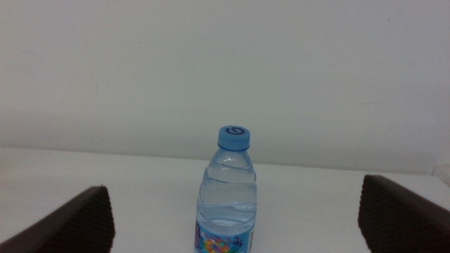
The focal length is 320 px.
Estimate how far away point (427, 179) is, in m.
0.633
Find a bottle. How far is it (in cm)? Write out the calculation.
Position in the image: (227, 194)
Opposite edges: (199, 188), (256, 192)
Apparent span = sqrt((256 - 199)^2 + (192 - 188)^2) = 57 px
True span: about 6.5 cm
Depth = focal length * true span / apparent span = 320 * 6.5 / 57 = 36.5 cm
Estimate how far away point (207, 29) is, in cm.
58.0
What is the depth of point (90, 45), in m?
0.589
